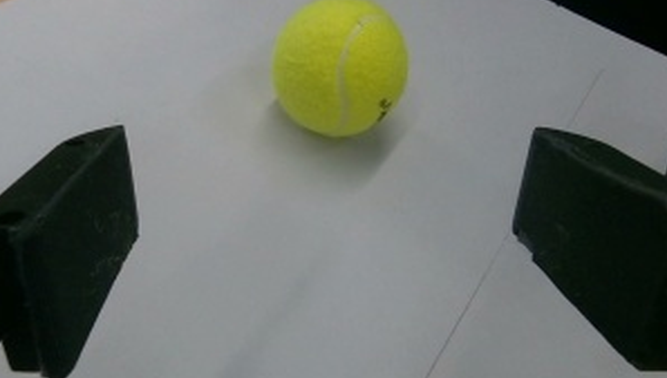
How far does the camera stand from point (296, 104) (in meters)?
0.227

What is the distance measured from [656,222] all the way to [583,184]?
0.049 ft

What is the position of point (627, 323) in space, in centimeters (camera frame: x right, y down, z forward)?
(4.7, 2.1, 8.1)

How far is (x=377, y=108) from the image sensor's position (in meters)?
0.228

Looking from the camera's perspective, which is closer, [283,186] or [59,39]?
[283,186]

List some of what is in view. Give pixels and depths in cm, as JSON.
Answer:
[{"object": "ball", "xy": [339, 65], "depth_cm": 21.3}]

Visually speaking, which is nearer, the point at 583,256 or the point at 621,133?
the point at 583,256

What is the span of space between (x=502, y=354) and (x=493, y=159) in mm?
112

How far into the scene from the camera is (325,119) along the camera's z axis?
22.7cm

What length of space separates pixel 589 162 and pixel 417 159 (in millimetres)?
175

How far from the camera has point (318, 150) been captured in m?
0.250

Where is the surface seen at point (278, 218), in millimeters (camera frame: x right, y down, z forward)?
(-25, 13, 219)

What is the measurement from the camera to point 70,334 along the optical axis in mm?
74

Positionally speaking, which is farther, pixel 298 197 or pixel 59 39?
pixel 59 39

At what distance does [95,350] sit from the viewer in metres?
0.166

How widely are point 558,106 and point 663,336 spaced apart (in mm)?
269

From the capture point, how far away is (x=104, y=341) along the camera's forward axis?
0.168 metres

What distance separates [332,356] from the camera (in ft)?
0.607
